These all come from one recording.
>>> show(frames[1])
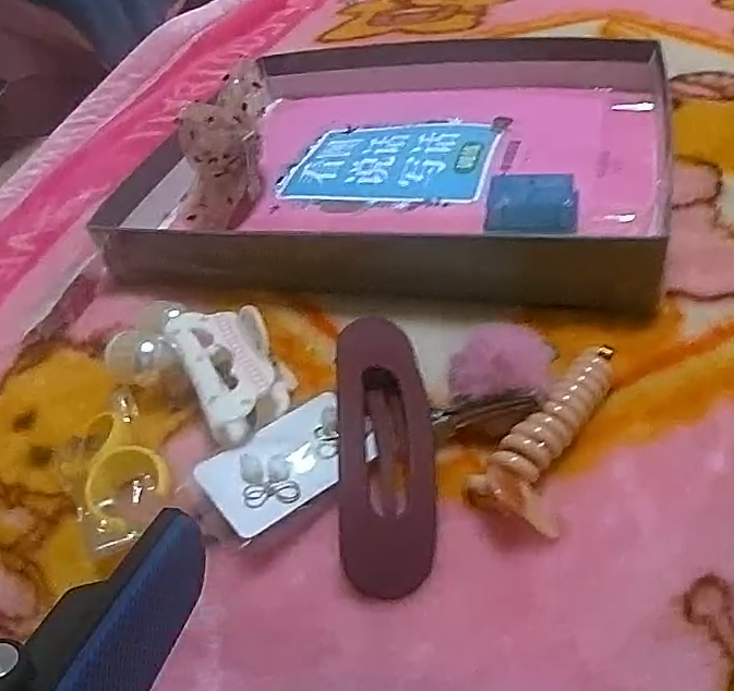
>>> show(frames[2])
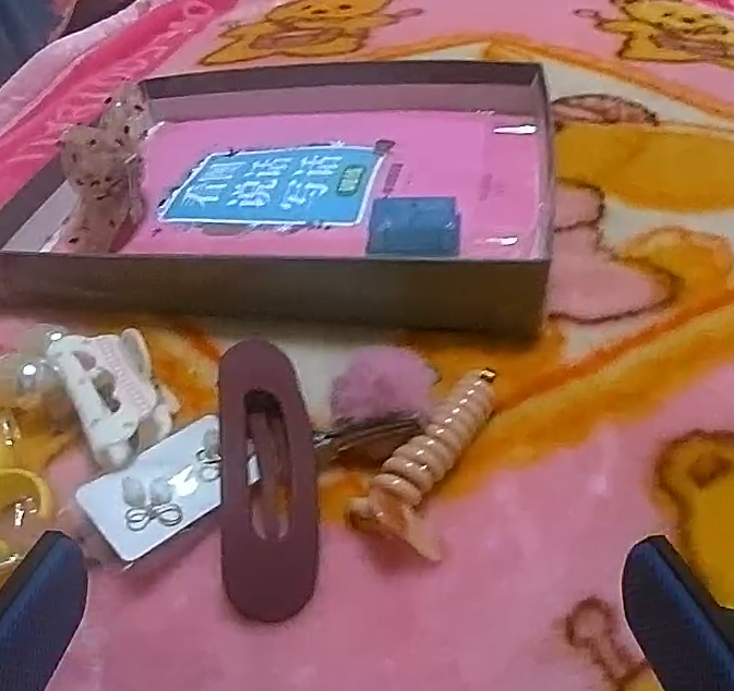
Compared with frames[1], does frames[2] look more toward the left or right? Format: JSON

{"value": "right"}

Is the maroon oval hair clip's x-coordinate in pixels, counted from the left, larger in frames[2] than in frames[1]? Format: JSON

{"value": "no"}

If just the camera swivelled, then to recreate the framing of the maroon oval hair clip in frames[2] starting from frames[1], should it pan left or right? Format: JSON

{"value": "right"}

